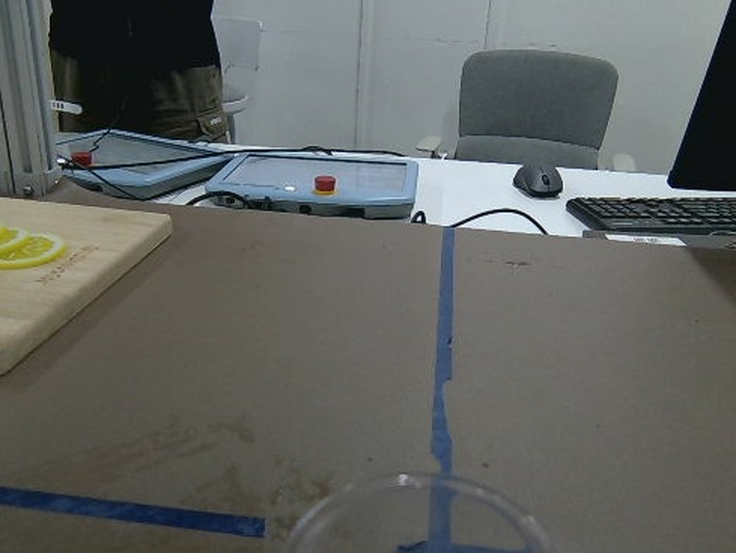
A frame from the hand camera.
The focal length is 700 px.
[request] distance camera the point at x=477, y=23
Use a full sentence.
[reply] The estimated depth of the point at x=477, y=23 from the camera is 2351 mm.
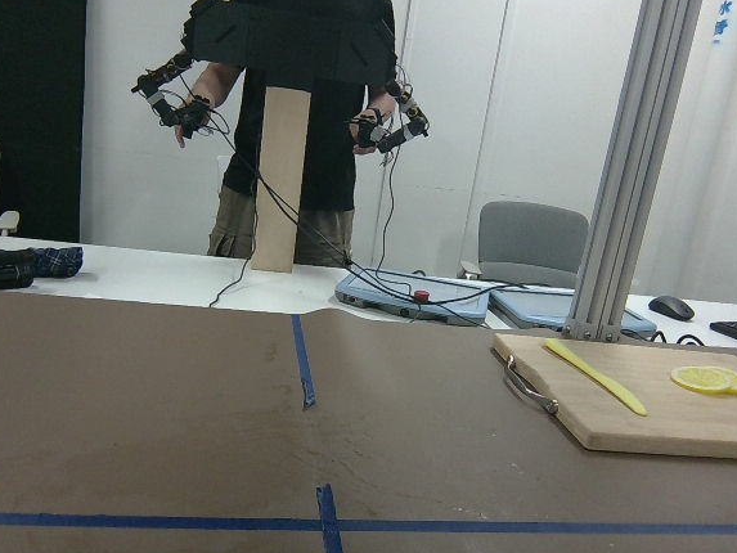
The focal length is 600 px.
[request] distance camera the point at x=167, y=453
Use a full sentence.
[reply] The estimated depth of the point at x=167, y=453 from the camera is 412 mm.
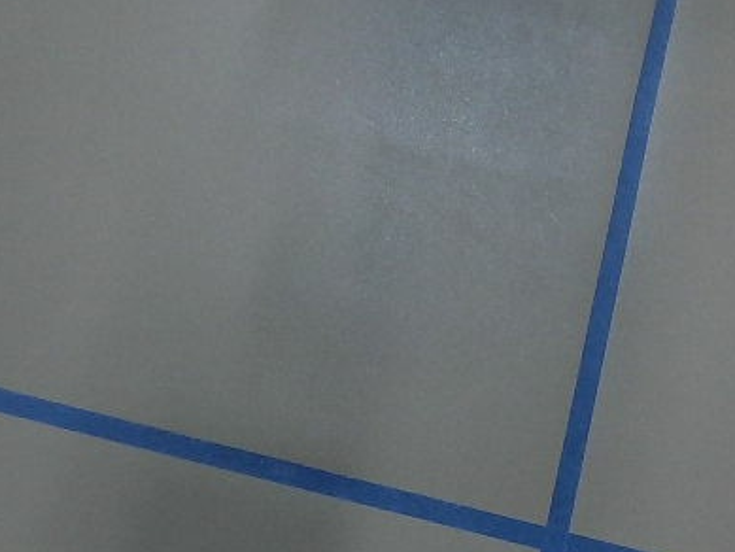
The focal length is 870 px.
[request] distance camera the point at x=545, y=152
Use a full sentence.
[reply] The estimated depth of the point at x=545, y=152 from the camera is 411 mm.
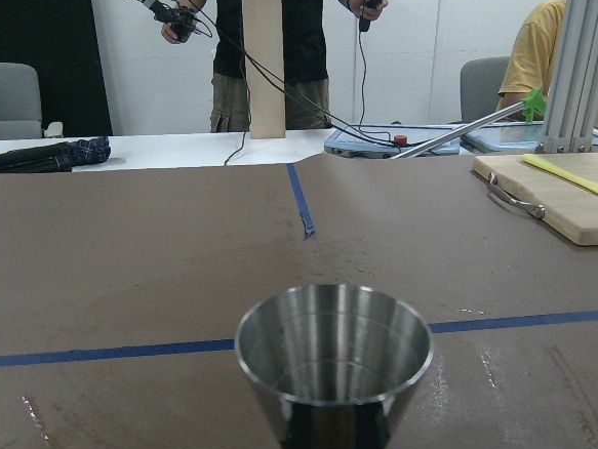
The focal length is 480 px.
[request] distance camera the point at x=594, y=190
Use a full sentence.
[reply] The estimated depth of the point at x=594, y=190 from the camera is 487 mm.
